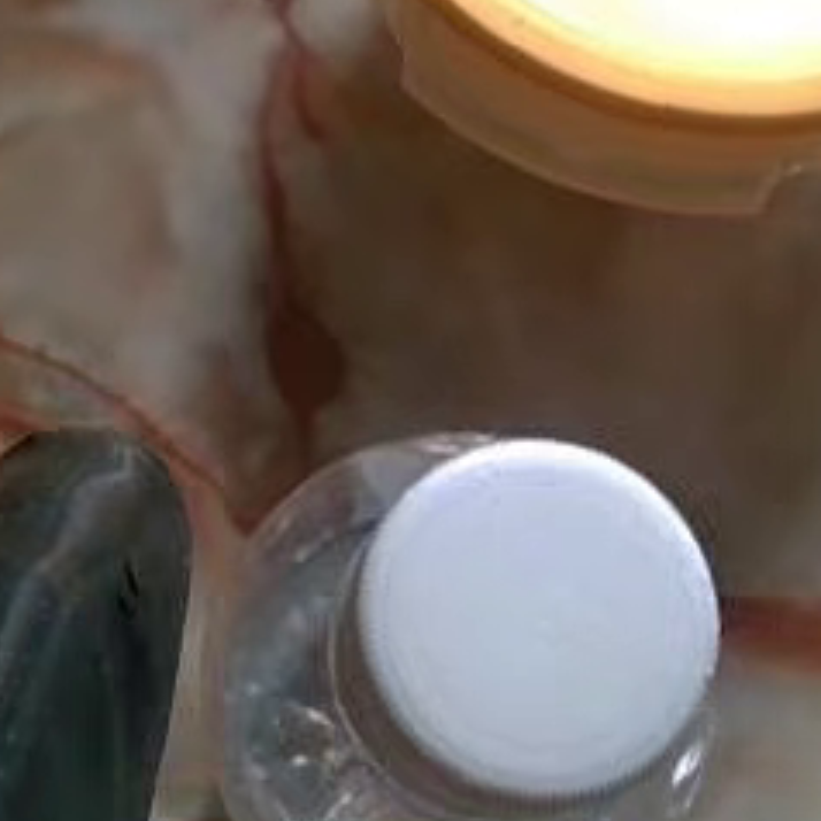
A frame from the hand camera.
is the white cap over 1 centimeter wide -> yes
